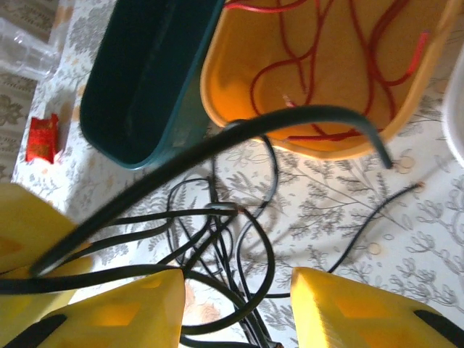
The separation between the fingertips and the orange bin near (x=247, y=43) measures 230 millimeters.
